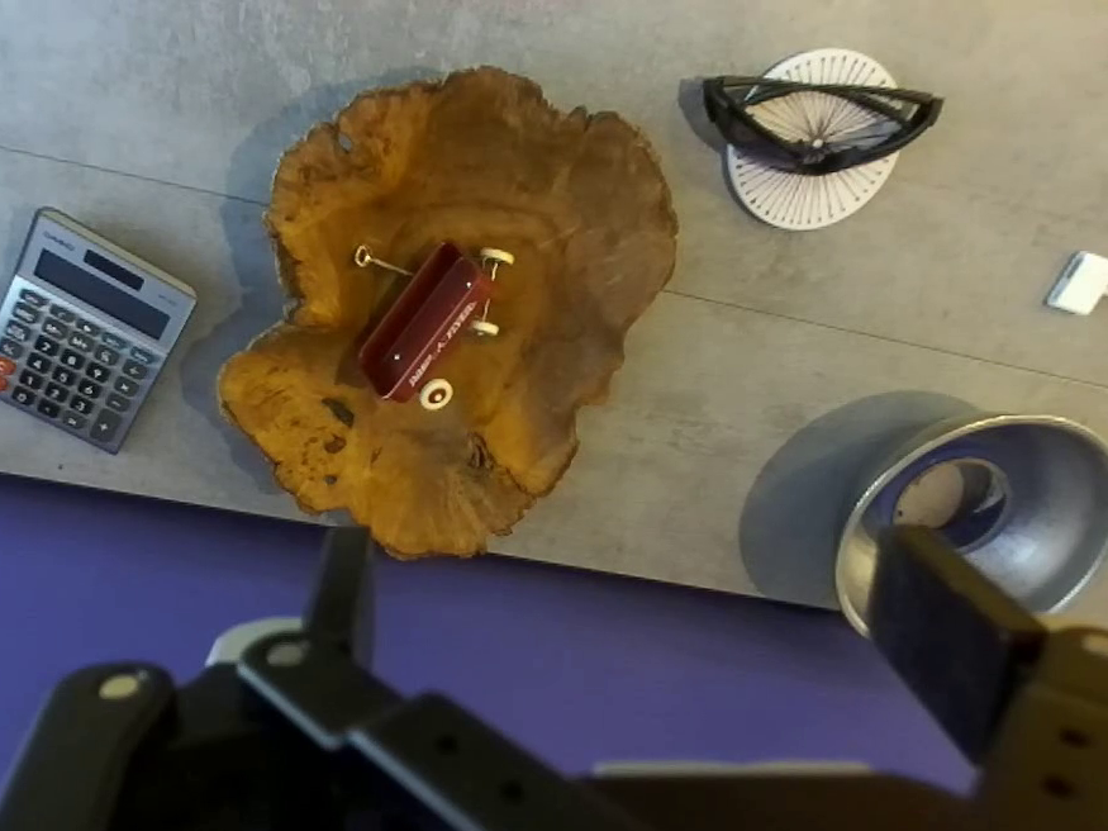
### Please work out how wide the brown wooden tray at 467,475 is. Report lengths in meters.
0.23

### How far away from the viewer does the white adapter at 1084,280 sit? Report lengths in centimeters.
61

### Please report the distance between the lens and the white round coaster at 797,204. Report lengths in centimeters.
57

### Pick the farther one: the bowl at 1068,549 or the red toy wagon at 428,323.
bowl

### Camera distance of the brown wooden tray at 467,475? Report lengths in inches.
25

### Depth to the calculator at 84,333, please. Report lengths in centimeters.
59

